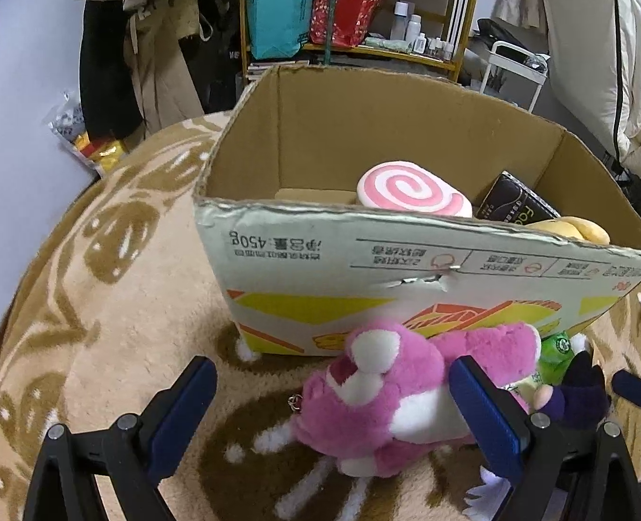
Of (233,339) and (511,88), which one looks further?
(511,88)

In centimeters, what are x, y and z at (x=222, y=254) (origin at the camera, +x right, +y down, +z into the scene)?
(-3.0, -0.2, 8.7)

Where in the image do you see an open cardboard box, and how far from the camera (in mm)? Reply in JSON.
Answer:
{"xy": [338, 270], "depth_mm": 92}

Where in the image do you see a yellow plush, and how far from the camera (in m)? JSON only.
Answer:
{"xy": [570, 230], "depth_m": 0.120}

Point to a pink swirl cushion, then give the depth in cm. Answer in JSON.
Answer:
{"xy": [411, 190], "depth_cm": 16.3}

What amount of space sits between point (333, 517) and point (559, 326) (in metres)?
0.176

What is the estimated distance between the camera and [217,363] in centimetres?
15.6

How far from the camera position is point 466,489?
0.114 meters

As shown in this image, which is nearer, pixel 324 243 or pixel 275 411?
pixel 324 243

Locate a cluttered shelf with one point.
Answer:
(362, 14)

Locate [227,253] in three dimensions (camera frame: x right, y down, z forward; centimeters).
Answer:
(-2.8, -0.2, 8.6)

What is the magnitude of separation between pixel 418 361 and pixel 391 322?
2.0 centimetres

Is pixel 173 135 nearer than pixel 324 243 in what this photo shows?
No

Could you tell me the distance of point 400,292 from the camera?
102 millimetres

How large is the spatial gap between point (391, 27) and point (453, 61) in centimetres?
23.2

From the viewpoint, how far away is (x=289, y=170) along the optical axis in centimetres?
22.5

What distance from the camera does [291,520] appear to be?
10.6 cm

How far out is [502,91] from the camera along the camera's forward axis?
0.801 meters

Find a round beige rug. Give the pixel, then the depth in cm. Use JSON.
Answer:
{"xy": [100, 299], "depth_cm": 18.6}

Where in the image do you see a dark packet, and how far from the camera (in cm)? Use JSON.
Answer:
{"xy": [513, 206], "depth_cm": 19.9}

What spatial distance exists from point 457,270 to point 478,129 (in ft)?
0.518

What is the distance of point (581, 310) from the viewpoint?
0.121 m

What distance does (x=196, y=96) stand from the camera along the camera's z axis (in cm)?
77.5
